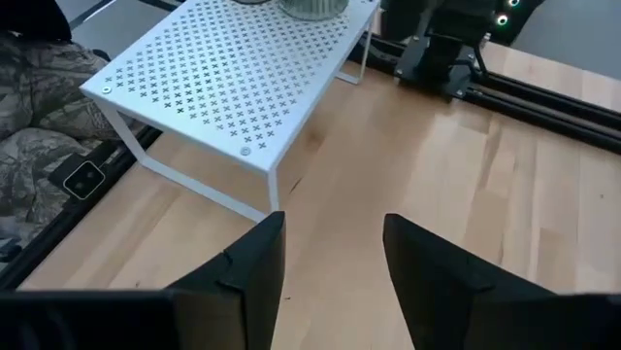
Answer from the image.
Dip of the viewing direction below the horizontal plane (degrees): 59°
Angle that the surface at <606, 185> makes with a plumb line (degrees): 90°
